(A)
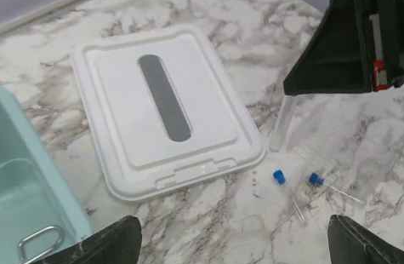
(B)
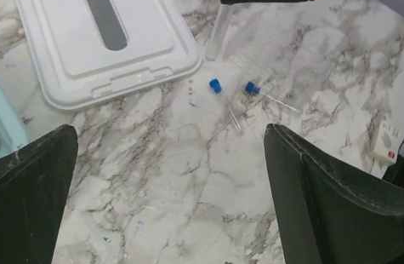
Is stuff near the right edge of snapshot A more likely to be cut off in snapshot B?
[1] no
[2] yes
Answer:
1
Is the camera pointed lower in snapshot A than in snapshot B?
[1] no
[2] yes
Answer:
1
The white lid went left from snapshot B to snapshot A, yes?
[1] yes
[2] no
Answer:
2
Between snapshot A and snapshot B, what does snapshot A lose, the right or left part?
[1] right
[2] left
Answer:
1
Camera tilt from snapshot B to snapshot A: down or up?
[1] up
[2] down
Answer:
1
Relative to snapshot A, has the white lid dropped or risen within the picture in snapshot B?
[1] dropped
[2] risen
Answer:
2
